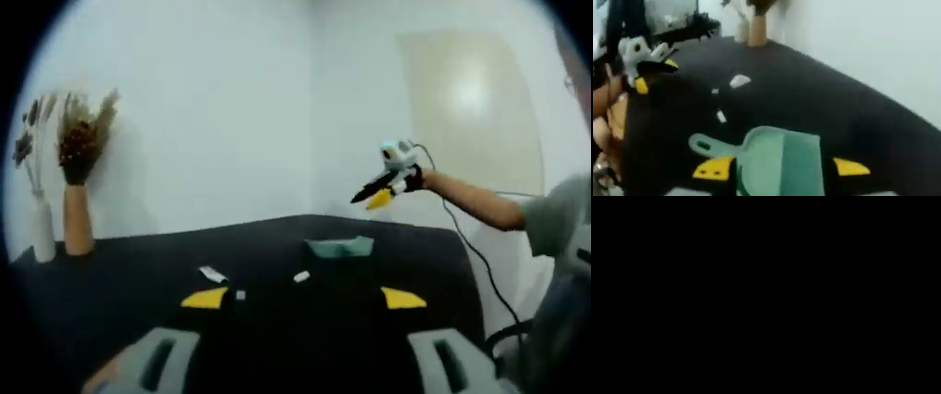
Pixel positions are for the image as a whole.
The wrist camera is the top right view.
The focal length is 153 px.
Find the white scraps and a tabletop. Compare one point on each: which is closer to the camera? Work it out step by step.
White scraps: at (739, 81), depth ≈ 38.7 cm
Tabletop: at (865, 123), depth ≈ 29.7 cm
Comparison: 29.7 < 38.7
Closer: tabletop
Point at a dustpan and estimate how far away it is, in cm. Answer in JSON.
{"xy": [782, 168], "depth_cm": 18.9}
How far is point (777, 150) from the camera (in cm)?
21.1
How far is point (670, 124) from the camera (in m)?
0.24
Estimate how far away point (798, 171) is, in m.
0.19
